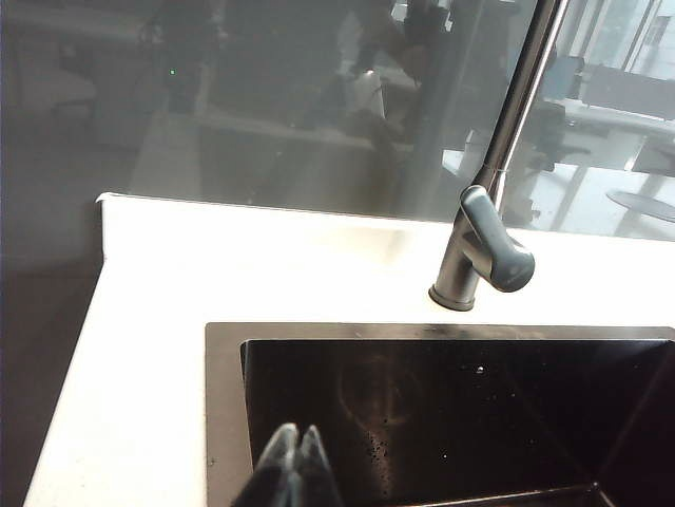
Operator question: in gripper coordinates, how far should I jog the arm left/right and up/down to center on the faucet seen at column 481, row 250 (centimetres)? 12.2 to the right, 11.7 down
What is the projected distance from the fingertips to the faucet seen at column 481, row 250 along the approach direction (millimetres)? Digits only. 299
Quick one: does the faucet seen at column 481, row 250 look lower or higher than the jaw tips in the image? higher
